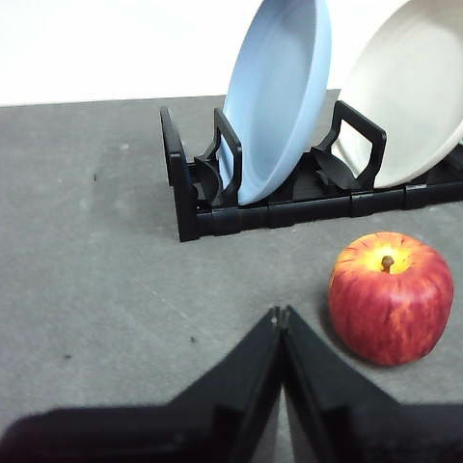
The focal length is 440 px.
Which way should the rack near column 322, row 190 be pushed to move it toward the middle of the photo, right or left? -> left
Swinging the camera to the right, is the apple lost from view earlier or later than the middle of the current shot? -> later
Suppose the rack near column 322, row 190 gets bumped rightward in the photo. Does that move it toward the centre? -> no
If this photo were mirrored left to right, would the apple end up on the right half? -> no
